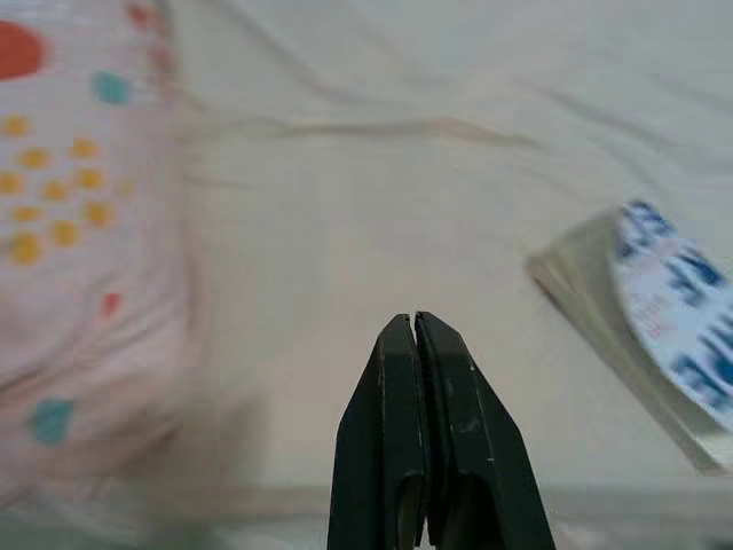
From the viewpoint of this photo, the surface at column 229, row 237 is 40.1 centimetres away.
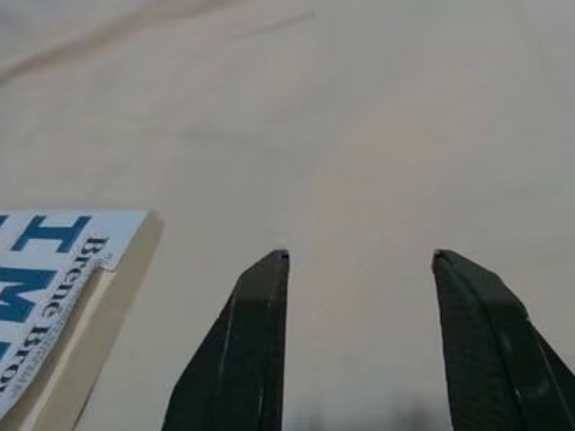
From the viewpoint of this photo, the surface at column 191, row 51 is 39.9 centimetres away.
